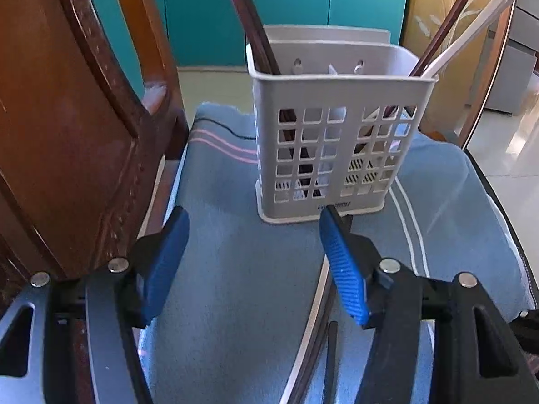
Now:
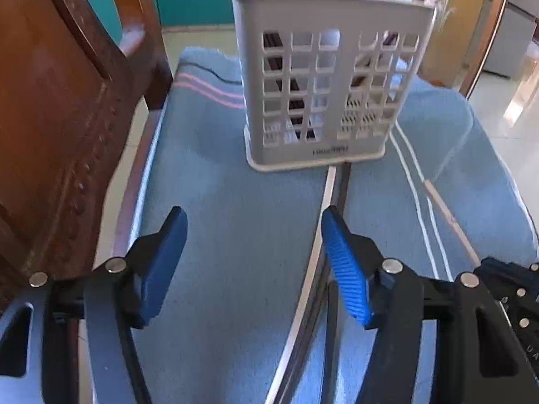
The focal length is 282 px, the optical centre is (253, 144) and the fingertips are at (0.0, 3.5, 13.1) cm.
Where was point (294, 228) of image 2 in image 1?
[299, 275]
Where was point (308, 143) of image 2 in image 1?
[315, 200]
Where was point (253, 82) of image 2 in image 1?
[268, 149]
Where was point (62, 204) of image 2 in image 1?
[100, 253]
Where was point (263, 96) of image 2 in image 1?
[276, 162]
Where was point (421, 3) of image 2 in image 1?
[419, 78]
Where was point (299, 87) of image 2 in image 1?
[308, 154]
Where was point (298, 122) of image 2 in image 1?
[306, 183]
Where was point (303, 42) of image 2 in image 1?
[314, 117]
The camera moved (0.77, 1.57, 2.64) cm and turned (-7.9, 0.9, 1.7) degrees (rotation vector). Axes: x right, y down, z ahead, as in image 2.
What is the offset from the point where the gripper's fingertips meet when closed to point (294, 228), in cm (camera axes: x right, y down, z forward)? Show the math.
Match in image 1: (299, 275)
Lens distortion: too large to triangulate
Depth by eye: about 20.1 cm
Right of the camera: about 3.0 cm
Down from the camera: about 6.2 cm
From the fingertips = (right, down, depth) - fingertips = (3.0, 6.2, 20.1) - (0.0, 3.5, 13.1) = (3.0, 2.7, 7.0) cm
Would closing now pinch that exact spot? no
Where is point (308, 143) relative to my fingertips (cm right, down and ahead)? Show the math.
Match in image 1: (315, 200)
Lens distortion: too large to triangulate
Depth by eye: about 22.4 cm
Right of the camera = (x - centre x) * depth / focal length = (308 - 253) * 22.4 / 282 = 4.4 cm
Down from the camera = (y - centre y) * depth / focal length = (143 - 144) * 22.4 / 282 = -0.1 cm
From the fingertips = (right, down, depth) - fingertips = (4.4, -0.1, 22.4) - (0.0, 3.5, 13.1) = (4.4, -3.6, 9.3) cm
Would closing now pinch that exact spot? no
